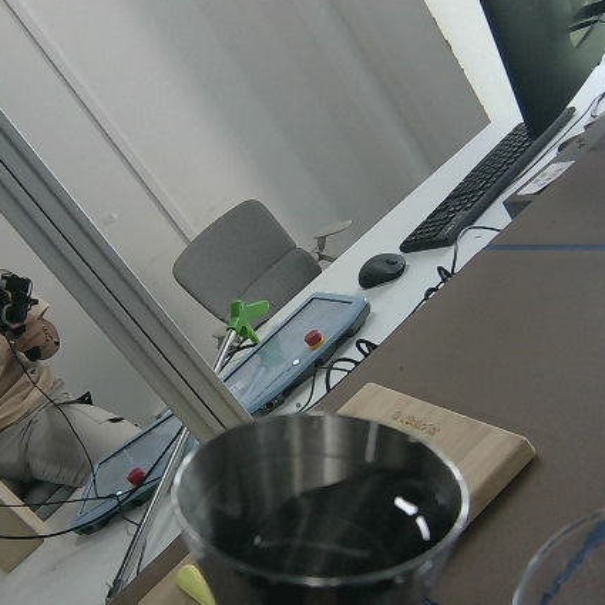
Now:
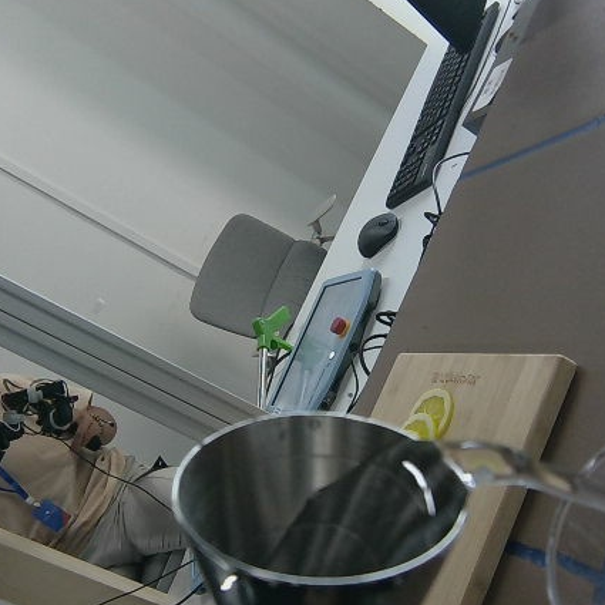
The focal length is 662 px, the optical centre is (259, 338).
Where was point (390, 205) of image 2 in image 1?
[404, 249]
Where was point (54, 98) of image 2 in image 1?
[127, 16]
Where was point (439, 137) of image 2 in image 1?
[474, 205]
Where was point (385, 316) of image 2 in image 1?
[364, 345]
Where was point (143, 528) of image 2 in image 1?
[44, 452]
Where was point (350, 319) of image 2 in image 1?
[327, 336]
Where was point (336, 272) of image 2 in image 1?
[328, 289]
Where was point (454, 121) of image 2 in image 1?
[494, 197]
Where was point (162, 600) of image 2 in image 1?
[37, 525]
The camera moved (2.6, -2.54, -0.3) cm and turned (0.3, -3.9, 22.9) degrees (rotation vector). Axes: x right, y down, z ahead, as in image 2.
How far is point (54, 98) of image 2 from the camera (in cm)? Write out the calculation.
Same point in image 1: (127, 16)
Lens distortion: small
With the camera's turn undone = (127, 16) rotated by (-0.3, 3.9, -22.9) degrees = (61, 92)
Parallax in x = 61 - 54 = 7 px, too small to triangulate
Depth by eye ≈ 259.8 cm
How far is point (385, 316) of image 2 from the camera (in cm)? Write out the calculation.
Same point in image 1: (364, 345)
Lens distortion: small
With the camera's turn undone = (364, 345) rotated by (-0.3, 3.9, -22.9) degrees = (405, 298)
Parallax in x = 405 - 385 = 20 px
Pixels from centre = 405 - 259 = 146 px
Depth = (focal length * move right - pixels from centre * move ahead) / parallax = (662 * 2.6 - 146 * (-0.3)) / 20 = (1721.2 - (-43.8)) / 20 = 1765 / 20 = 88.2 cm
